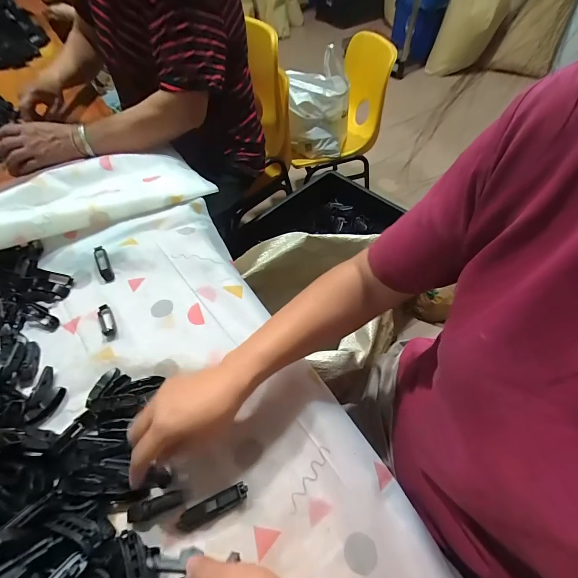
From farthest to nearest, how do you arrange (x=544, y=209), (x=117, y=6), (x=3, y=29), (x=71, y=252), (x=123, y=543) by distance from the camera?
(x=3, y=29) > (x=117, y=6) > (x=71, y=252) > (x=123, y=543) > (x=544, y=209)

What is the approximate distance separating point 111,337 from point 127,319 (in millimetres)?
32

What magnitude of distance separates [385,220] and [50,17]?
1.394m

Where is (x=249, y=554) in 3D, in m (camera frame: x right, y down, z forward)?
(-0.037, 0.249, 0.299)

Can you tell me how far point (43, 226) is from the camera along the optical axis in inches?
19.14

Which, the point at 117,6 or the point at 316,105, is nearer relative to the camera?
the point at 117,6

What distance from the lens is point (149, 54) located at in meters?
0.638

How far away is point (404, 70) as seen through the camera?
5.960 feet

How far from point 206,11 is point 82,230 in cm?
44.9

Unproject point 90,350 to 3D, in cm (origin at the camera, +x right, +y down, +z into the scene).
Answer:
(-26.7, 8.3, 42.8)

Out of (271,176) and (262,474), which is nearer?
(262,474)

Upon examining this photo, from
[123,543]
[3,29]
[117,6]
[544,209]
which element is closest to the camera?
[544,209]

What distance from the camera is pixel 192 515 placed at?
32.6 centimetres

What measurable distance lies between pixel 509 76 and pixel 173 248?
210.9 centimetres

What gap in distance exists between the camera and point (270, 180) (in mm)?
1051

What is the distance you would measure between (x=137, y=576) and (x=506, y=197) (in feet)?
1.415

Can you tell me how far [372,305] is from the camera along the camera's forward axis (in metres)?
0.369

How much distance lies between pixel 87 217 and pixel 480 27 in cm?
224.5

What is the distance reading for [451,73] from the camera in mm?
1884

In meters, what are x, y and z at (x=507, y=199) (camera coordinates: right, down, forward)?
(0.151, -0.062, 0.220)

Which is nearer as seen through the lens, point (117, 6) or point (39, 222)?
point (39, 222)

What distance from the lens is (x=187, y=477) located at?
34.5cm

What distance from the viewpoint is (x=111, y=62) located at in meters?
0.715
